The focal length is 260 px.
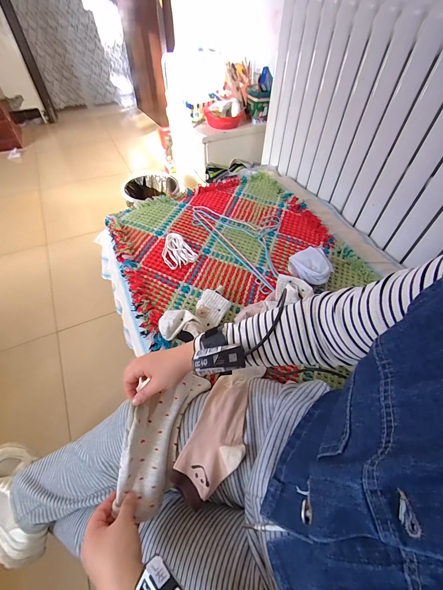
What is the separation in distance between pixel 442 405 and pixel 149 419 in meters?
0.387

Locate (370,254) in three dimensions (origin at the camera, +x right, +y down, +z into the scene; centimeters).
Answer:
(45.6, -12.5, 80.9)

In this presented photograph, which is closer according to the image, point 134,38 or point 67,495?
point 67,495

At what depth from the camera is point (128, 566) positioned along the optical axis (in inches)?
11.40

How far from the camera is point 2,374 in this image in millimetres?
983

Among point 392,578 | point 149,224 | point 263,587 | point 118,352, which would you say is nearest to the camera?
point 392,578

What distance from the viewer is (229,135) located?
3.876ft

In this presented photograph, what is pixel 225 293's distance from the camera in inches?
27.39

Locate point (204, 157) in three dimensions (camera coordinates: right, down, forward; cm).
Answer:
(-7.8, -61.6, 118.4)

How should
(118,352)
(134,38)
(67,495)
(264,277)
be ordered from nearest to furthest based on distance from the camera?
(67,495)
(264,277)
(118,352)
(134,38)

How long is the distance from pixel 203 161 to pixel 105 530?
4.106 ft

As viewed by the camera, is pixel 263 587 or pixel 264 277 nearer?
pixel 263 587

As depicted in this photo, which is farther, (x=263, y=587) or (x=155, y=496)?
(x=155, y=496)

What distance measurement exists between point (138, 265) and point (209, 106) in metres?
0.858

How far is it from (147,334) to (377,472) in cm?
51.2

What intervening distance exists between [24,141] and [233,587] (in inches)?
114.52

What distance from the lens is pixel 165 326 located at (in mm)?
581

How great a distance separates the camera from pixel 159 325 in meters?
0.595

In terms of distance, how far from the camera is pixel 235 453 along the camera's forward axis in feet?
1.301

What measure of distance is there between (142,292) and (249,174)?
695 mm

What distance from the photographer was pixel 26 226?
1.464 meters

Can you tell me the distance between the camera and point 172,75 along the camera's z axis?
1404 mm

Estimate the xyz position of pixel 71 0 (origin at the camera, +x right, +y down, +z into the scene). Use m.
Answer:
(-1.058, -2.082, 1.872)
